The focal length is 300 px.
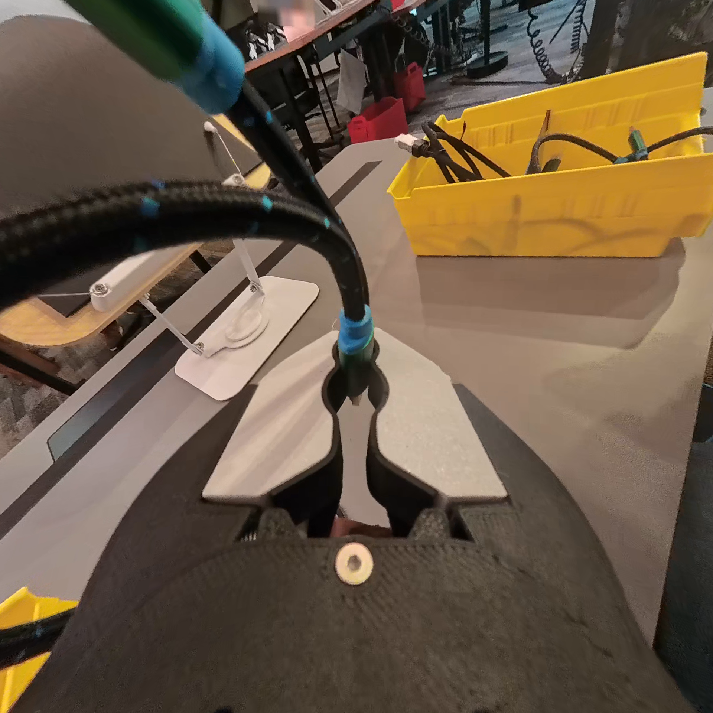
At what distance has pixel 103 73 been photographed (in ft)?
1.138

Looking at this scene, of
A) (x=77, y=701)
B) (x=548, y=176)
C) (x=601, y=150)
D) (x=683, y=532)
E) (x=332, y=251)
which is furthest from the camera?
(x=601, y=150)

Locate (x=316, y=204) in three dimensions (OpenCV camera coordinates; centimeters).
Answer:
(-0.9, -3.4, 6.7)

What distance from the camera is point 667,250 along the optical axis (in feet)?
1.000

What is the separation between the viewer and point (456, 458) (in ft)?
0.231

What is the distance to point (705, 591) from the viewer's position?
0.189 metres

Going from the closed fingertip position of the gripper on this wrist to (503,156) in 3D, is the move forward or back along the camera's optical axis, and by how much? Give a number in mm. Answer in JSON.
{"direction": "forward", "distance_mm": 304}

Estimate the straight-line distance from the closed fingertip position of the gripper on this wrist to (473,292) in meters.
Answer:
0.267

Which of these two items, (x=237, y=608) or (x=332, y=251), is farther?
(x=332, y=251)

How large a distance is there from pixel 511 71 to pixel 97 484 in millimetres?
4027

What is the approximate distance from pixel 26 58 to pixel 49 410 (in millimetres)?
2282

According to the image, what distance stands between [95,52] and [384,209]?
421 mm

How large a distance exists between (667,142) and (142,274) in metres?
0.577

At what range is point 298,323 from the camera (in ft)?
1.445

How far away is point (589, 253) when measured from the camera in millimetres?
324

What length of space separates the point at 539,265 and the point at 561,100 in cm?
22.4

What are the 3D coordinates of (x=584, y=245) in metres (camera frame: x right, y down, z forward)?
(0.244, -0.119, 0.320)

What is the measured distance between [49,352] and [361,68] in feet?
12.198

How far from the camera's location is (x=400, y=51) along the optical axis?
2834 millimetres

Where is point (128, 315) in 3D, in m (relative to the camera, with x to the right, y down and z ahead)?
(-1.763, -0.320, 2.315)

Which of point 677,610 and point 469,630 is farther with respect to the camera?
point 677,610

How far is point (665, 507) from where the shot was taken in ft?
0.636

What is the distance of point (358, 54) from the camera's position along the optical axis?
285.0 cm

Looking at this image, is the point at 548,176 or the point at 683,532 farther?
the point at 548,176

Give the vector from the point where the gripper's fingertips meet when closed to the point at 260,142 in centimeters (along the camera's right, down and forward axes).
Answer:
(-1.7, -2.8, -9.0)

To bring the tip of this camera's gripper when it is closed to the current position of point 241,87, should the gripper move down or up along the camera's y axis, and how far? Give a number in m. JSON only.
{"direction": "up", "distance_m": 0.030}

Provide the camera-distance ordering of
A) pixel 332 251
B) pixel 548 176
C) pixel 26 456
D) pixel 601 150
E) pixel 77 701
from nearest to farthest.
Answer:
pixel 77 701 < pixel 332 251 < pixel 548 176 < pixel 601 150 < pixel 26 456
